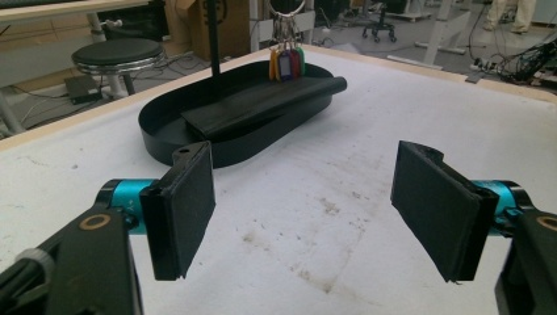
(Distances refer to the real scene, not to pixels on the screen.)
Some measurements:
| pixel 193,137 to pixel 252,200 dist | 13 cm |
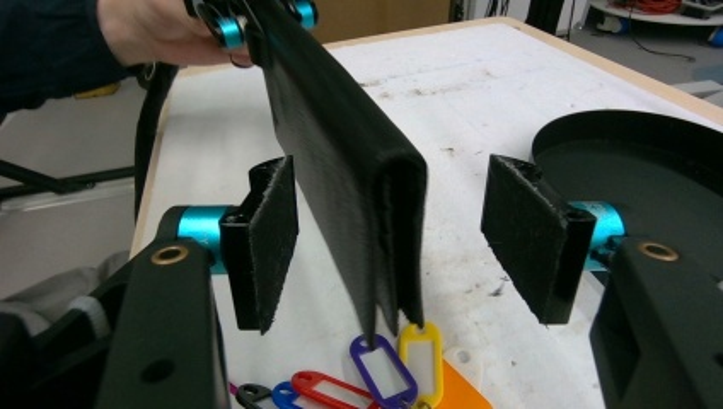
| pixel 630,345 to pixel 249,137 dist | 36 cm |
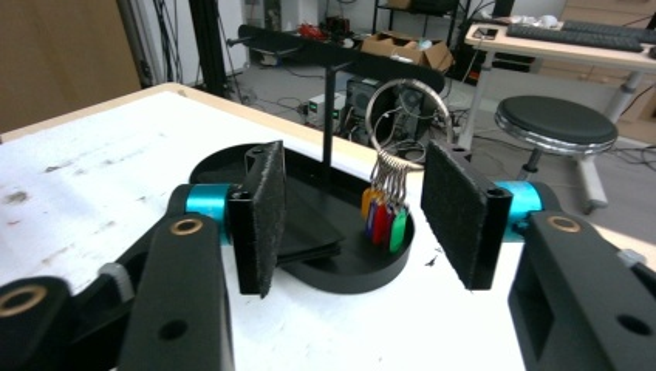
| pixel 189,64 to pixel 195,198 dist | 223 cm |
